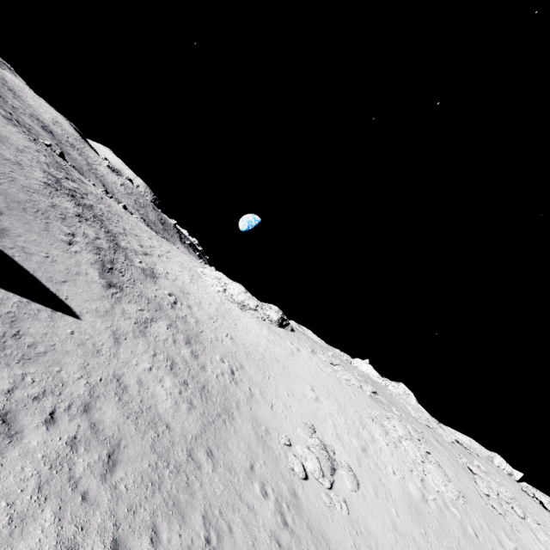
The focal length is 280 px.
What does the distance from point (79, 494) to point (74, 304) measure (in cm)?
847

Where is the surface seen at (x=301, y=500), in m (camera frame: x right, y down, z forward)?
(1.17, 10.06, 12.27)

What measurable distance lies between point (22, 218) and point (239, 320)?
1959cm

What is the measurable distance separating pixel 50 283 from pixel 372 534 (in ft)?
63.4

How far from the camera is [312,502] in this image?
1268 cm

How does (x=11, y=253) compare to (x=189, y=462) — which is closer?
(x=189, y=462)

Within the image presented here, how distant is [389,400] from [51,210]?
37.7 m

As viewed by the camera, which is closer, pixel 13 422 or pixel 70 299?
pixel 13 422

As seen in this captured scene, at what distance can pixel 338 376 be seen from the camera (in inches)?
1179

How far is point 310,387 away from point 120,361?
1681cm

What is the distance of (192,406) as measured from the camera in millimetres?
12773

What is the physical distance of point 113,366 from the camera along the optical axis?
1123 cm

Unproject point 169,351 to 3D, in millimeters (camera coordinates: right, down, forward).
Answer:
(-5913, 4320, 15445)

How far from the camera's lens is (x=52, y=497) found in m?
6.08

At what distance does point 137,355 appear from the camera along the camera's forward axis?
42.7 feet

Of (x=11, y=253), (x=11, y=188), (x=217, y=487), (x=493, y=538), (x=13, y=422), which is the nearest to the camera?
(x=13, y=422)

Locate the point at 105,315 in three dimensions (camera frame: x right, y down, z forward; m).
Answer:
(-8.42, 2.03, 13.65)

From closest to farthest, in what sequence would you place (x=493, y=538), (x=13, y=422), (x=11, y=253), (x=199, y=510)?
1. (x=13, y=422)
2. (x=199, y=510)
3. (x=11, y=253)
4. (x=493, y=538)

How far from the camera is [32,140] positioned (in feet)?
124

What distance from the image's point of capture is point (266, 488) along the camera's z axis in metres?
11.5

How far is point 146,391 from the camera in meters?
11.4

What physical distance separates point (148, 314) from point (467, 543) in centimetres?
2410

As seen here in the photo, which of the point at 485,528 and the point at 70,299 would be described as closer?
the point at 70,299
